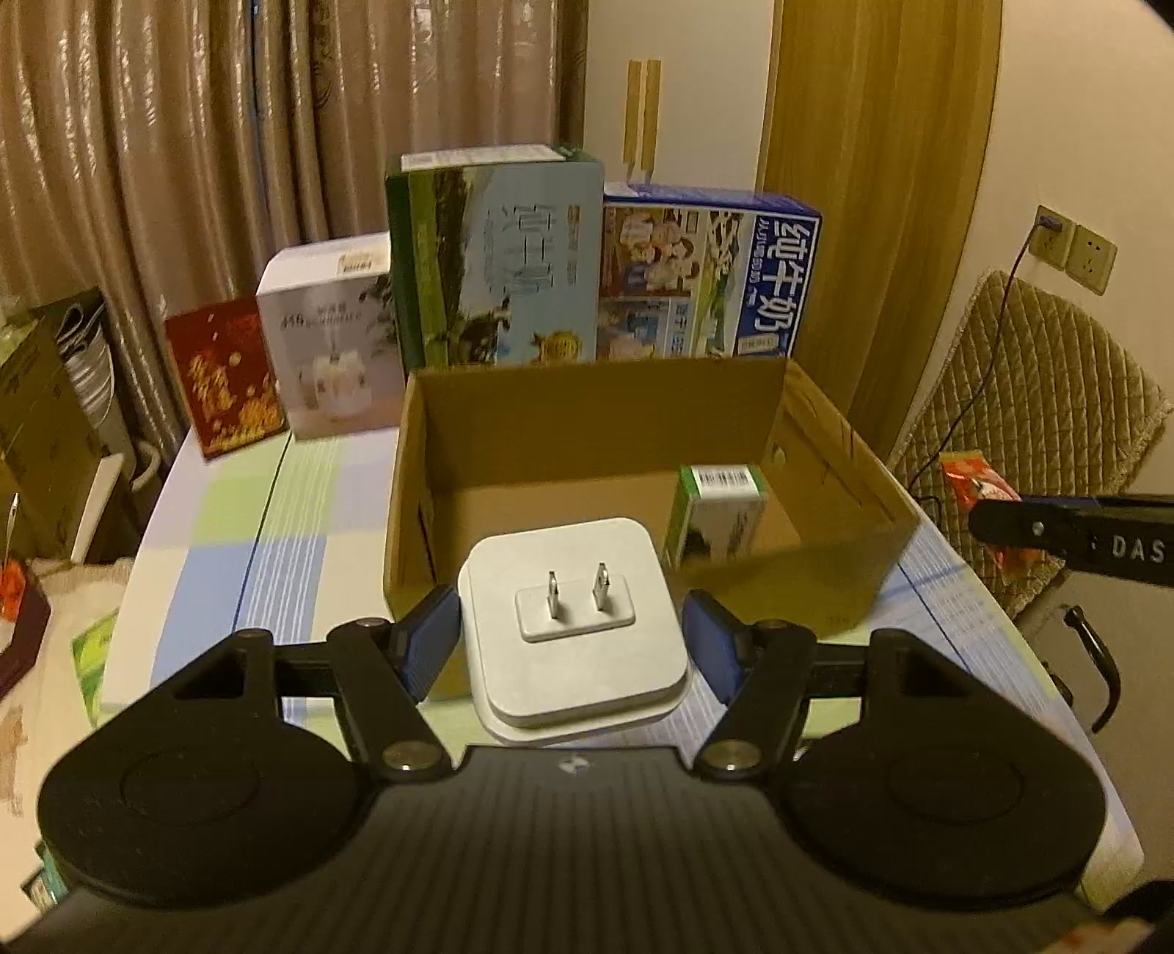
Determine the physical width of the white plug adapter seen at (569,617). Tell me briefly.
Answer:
Close to 2 in.
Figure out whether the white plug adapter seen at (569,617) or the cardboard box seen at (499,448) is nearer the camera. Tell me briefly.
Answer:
Should be the white plug adapter.
